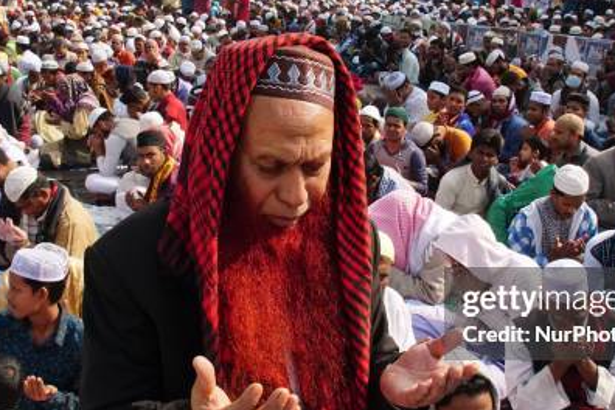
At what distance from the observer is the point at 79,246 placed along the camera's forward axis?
4.30 meters

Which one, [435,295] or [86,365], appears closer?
[86,365]

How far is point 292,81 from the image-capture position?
1204 mm

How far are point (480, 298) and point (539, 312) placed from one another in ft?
1.83

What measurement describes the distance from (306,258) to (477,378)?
123cm

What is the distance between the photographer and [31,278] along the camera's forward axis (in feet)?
10.6

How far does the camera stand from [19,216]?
4.79 meters

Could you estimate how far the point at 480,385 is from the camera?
235 centimetres

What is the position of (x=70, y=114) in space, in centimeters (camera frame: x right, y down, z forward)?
(-247, -95, 866)

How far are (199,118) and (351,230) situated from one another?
309mm

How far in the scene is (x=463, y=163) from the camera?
5.99 metres

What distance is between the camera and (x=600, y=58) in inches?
465

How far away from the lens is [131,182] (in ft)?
19.0

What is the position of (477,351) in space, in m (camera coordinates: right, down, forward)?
(0.70, 0.61, 3.32)

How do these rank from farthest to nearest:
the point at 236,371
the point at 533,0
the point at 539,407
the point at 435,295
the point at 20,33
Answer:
1. the point at 533,0
2. the point at 20,33
3. the point at 435,295
4. the point at 539,407
5. the point at 236,371

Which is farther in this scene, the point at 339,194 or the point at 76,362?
the point at 76,362

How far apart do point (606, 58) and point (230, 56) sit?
10540 millimetres

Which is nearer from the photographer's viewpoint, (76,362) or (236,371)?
(236,371)

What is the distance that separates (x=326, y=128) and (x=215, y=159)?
0.57 ft

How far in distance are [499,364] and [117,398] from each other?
2.57 m

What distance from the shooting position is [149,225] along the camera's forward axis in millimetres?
1216

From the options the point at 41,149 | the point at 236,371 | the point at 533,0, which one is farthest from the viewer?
the point at 533,0

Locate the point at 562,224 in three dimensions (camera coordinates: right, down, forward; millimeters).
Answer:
(1430, 109, 4461)
